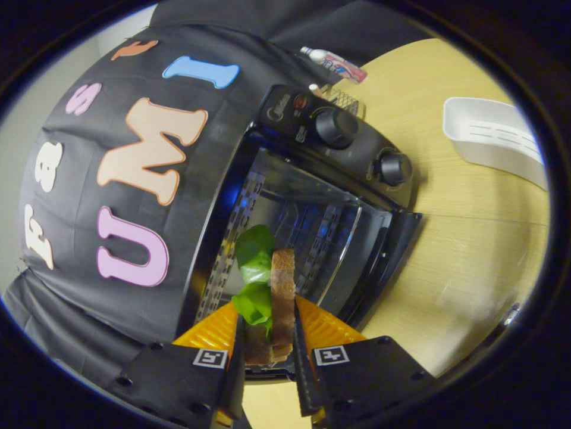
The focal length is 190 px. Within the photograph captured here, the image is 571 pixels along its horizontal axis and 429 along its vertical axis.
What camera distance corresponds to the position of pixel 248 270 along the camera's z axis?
0.410 feet

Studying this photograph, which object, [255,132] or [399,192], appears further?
[399,192]

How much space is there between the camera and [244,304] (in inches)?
3.93

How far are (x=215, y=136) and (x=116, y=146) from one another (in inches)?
13.86

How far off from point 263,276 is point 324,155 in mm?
104

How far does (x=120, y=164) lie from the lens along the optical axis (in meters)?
0.43

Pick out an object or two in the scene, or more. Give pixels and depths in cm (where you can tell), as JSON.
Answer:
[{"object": "tube", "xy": [335, 63]}, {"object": "sandwich", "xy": [282, 304], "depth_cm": 10.2}, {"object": "toaster oven", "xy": [301, 202]}, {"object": "small wire basket", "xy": [345, 100]}, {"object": "white plastic tray", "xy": [491, 143]}, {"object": "light wooden table", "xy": [479, 250]}]

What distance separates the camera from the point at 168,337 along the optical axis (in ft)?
1.74

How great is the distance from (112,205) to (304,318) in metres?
0.67

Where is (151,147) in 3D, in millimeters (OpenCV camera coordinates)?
(-409, -248, 470)

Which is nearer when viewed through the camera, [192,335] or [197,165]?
[192,335]

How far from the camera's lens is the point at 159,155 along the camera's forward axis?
483 mm

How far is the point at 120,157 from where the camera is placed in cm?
42.9

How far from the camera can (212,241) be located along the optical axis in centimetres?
10.6

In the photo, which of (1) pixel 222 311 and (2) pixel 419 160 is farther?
(2) pixel 419 160

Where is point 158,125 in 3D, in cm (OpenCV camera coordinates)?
(-40.0, -33.9, 46.8)

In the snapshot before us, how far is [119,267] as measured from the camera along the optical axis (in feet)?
1.56
